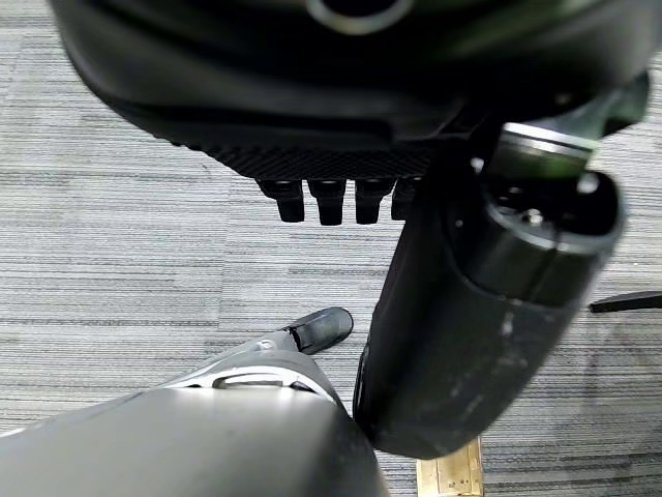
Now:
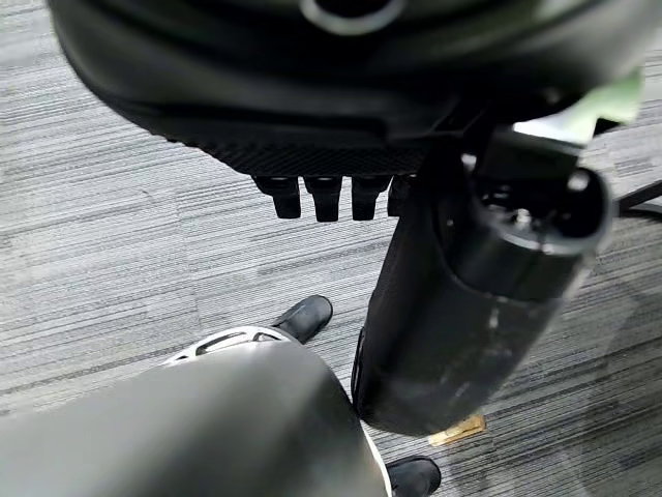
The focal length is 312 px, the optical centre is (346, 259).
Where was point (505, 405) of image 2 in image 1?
[510, 479]
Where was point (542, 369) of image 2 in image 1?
[560, 451]
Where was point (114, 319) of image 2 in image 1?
[141, 279]
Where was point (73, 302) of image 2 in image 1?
[109, 253]
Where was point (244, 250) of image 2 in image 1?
[282, 244]
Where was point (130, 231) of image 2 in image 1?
[181, 200]
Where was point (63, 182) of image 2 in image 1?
[133, 139]
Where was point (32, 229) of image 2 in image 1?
[92, 175]
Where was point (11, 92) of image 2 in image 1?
hidden
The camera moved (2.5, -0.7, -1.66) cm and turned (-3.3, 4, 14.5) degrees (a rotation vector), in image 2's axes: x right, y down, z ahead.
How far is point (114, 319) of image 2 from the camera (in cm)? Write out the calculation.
In image 1: (141, 279)
Lens distortion: small
Without the rotation = (141, 279) rotated by (3.3, -4, -14.5) degrees = (120, 317)
Shift in x = 120 - 114 = 6 px, too small to triangulate
Depth by eye ≈ 57.4 cm
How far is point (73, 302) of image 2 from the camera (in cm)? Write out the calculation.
In image 1: (109, 253)
Lens distortion: small
Without the rotation = (109, 253) rotated by (3.3, -4, -14.5) degrees = (78, 300)
Shift in x = 78 - 73 = 5 px, too small to triangulate
Depth by eye ≈ 57.5 cm
